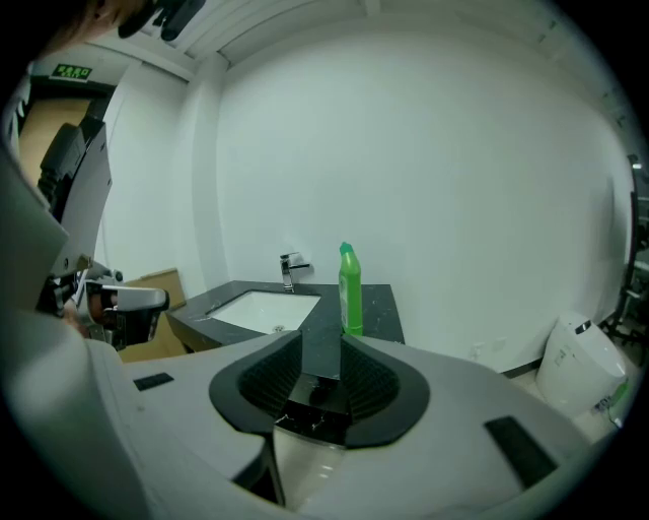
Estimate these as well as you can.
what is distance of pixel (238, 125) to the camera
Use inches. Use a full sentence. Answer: In camera coordinates, pixel (238, 125) has a depth of 28.9 inches.
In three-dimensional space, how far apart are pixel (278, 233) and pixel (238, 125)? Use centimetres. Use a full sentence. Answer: Taking depth into account, pixel (278, 233) and pixel (238, 125) are 79.5 centimetres apart.
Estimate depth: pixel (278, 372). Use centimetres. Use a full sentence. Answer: Along the camera's viewing axis, pixel (278, 372) is 8.1 centimetres out.
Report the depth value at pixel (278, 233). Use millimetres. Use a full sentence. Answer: Pixel (278, 233) appears at a camera distance of 796 millimetres.
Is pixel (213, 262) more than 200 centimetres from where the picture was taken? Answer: No
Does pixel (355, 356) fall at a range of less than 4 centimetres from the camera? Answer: No
